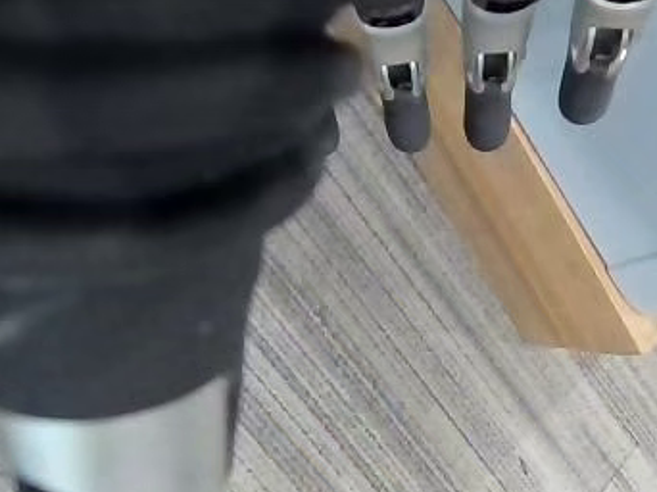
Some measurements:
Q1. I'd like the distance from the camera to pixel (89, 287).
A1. ~81 mm

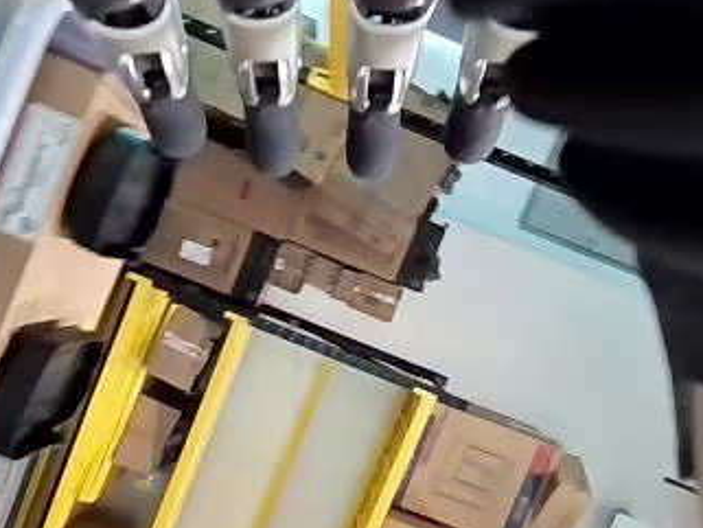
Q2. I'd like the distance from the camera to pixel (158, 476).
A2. ~2735 mm

